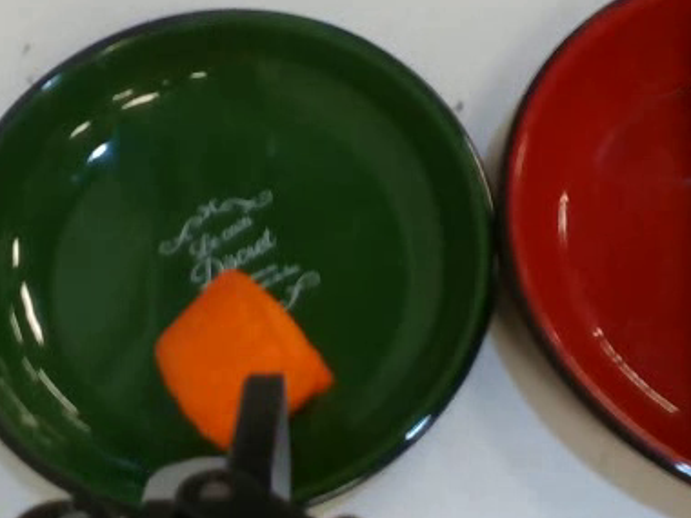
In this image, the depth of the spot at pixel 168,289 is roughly 462 mm.
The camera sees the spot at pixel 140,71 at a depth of 481 mm.
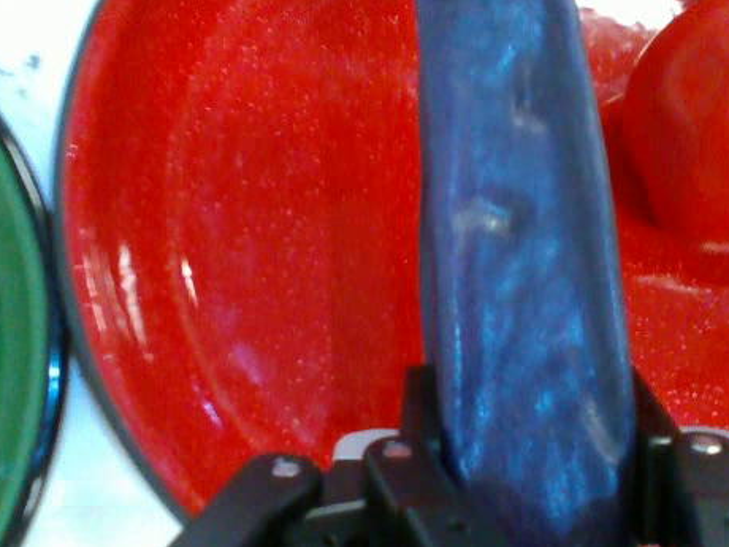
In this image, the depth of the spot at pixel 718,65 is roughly 228 mm.
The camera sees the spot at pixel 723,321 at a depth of 269 mm.
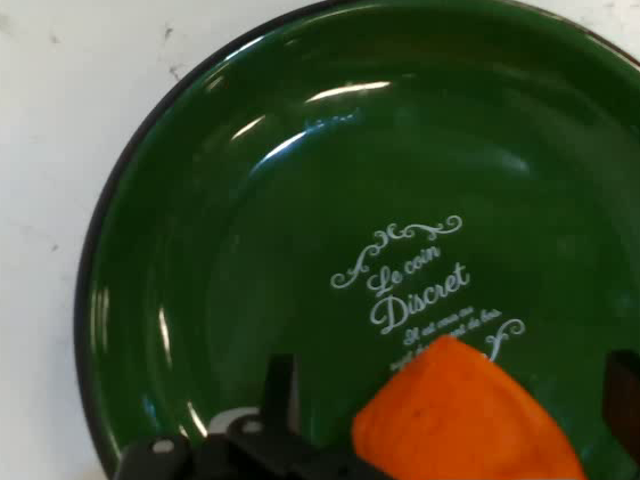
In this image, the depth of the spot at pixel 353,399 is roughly 238 mm.
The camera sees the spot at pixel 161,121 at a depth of 238 mm.
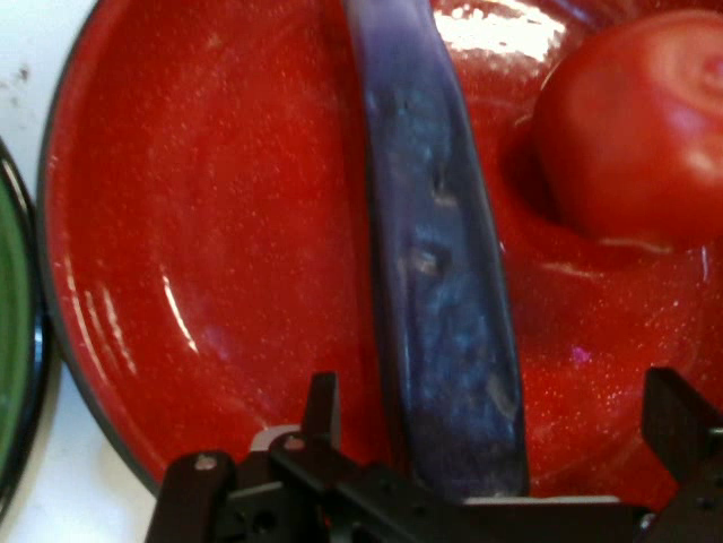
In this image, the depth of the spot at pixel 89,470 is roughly 212 mm.
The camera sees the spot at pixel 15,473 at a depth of 186 mm.
